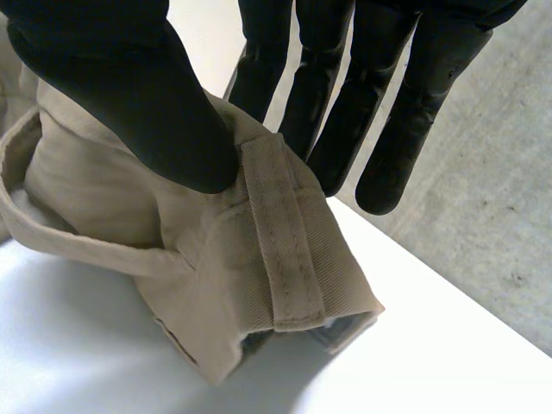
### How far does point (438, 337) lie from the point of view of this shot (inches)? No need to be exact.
17 inches.

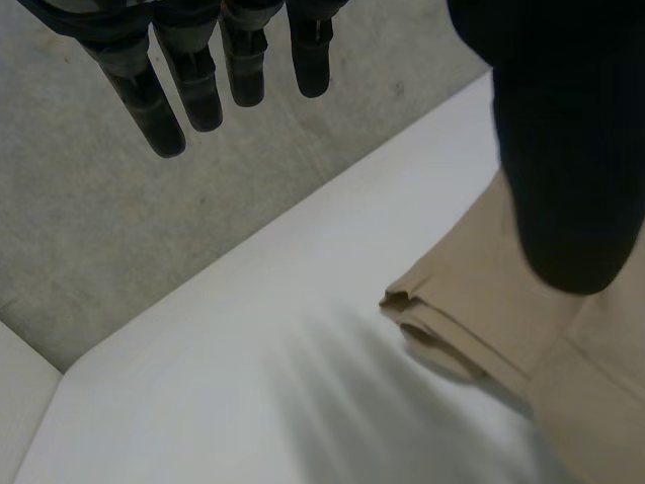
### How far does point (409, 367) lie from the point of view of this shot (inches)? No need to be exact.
11 inches.

